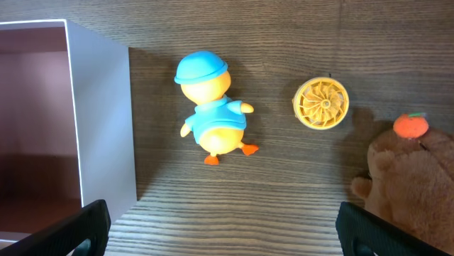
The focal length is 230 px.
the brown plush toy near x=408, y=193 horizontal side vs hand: right
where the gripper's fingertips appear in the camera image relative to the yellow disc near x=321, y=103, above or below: below
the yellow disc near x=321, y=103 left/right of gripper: right
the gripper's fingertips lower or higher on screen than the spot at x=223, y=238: higher
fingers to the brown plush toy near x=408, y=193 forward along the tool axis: 2.9 in
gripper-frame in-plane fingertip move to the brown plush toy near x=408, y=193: right 5.8 in; down 2.1 in
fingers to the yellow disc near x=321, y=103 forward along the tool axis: 5.3 in
